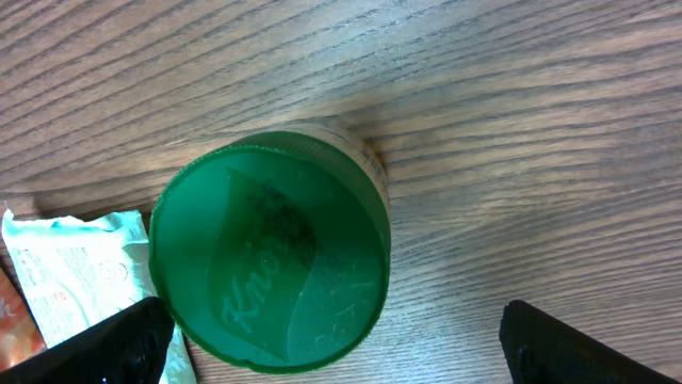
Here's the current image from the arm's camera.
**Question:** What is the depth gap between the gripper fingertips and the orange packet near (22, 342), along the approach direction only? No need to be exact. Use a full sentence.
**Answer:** The along-axis distance from the fingertips to the orange packet near (22, 342) works out to 7 cm.

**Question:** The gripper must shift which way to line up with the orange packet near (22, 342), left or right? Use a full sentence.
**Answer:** Compared with the jaws, the orange packet near (22, 342) is off to the left.

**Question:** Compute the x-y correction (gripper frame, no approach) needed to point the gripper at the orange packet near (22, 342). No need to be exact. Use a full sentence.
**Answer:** The sideways and vertical offset from the gripper's axis to the orange packet near (22, 342) is 19 cm left and 9 cm down.

